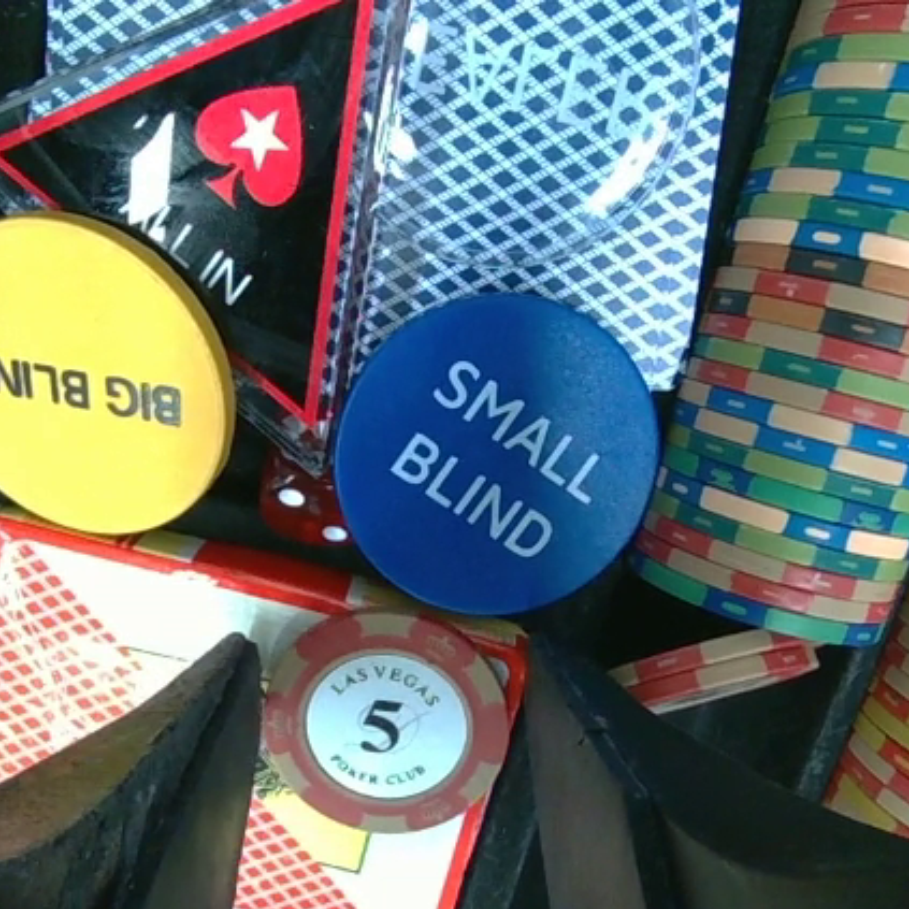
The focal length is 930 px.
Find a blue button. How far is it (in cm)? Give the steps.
Position in the image: (493, 460)
Edge pixels: (336, 454), (656, 454)
Apparent span = 656 - 336 = 320 px
Actual span ≈ 4.8 cm
Distance = focal length * actual span / apparent span = 930 * 4.8 / 320 = 13.9 cm
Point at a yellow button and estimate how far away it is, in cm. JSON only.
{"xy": [76, 370], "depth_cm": 13.0}
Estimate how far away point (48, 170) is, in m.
0.124
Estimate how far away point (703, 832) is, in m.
0.071
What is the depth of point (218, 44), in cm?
11.5
